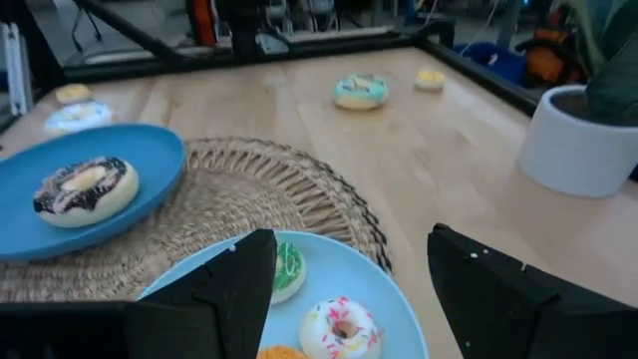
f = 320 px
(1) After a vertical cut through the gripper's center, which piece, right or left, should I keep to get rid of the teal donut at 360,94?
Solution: Left.
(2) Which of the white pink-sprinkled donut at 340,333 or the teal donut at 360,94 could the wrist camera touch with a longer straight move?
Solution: The teal donut.
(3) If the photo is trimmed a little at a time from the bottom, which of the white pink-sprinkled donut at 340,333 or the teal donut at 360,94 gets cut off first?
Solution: The white pink-sprinkled donut.
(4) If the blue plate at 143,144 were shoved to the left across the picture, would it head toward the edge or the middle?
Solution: The edge.
